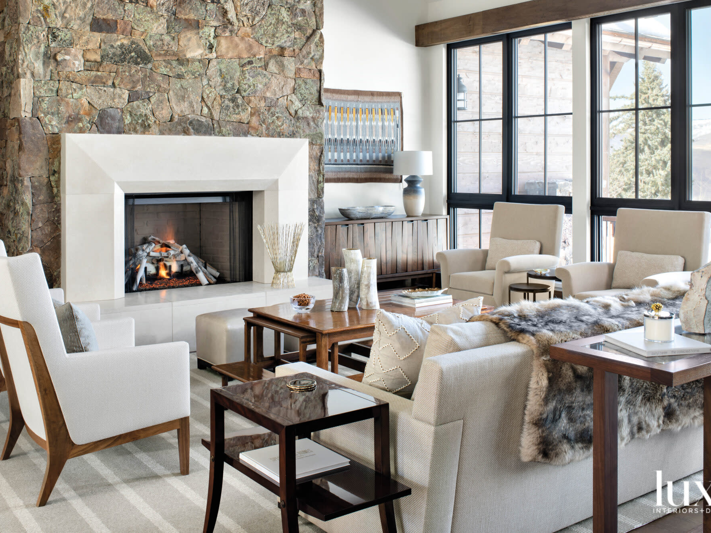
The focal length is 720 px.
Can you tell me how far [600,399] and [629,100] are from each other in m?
4.71

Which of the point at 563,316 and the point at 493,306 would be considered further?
the point at 493,306

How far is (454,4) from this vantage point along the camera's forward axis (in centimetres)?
734

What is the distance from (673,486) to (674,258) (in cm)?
269

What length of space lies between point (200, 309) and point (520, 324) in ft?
11.0

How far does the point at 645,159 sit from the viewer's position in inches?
237

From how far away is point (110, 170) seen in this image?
4964 millimetres

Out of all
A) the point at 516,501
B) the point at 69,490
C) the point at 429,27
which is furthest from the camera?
the point at 429,27

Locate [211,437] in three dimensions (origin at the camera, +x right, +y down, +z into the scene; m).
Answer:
(-0.44, 0.52, 2.19)

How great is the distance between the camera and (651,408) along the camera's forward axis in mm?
2408

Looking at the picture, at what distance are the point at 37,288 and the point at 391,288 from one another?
5.02 metres

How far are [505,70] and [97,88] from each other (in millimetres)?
3964

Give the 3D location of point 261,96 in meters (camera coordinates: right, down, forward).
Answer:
(-0.76, -1.36, 5.72)

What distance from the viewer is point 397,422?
212 cm

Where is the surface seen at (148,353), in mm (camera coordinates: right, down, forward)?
(-806, 339, 2787)

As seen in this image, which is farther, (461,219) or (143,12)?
(461,219)

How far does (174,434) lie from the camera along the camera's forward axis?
11.1 ft

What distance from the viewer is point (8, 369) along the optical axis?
3058mm

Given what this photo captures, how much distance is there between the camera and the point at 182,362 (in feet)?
9.45

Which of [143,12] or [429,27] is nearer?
[143,12]

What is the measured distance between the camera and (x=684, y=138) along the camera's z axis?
571cm

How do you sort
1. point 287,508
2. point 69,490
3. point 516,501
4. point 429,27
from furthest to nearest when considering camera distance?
1. point 429,27
2. point 69,490
3. point 516,501
4. point 287,508

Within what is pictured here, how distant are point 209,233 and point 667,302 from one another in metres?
4.05
